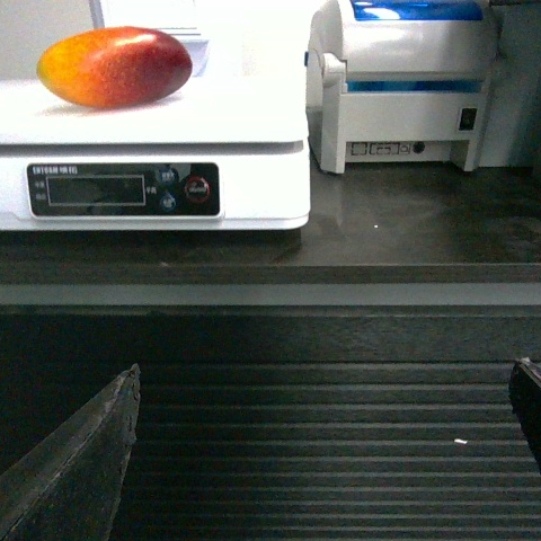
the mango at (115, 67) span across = 59 millimetres.
